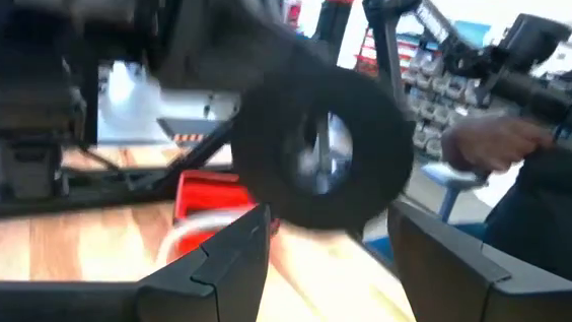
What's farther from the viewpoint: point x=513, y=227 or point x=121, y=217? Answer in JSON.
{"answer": "point x=513, y=227"}
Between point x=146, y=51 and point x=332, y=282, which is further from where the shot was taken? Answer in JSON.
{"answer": "point x=332, y=282"}
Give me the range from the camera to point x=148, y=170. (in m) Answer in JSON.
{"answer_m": 0.461}
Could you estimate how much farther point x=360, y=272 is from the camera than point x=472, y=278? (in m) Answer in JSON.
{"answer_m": 0.341}
